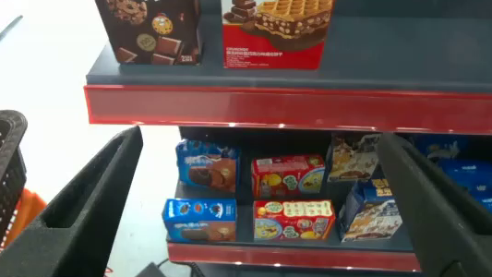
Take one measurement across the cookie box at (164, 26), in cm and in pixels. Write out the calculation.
Real size ≈ 8.2 cm
Edges: (104, 26), (197, 26)
Apparent size = 197 − 104 = 93 px
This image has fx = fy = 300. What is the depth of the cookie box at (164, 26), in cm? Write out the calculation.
Distance = focal length × real size / apparent size = 300 × 8.2 / 93 = 26.5 cm
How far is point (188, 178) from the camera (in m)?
0.573
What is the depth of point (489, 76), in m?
0.283
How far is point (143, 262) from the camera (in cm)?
93.4
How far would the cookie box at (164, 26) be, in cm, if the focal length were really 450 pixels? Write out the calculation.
Distance = focal length × real size / apparent size = 450 × 8.2 / 93 = 39.7 cm
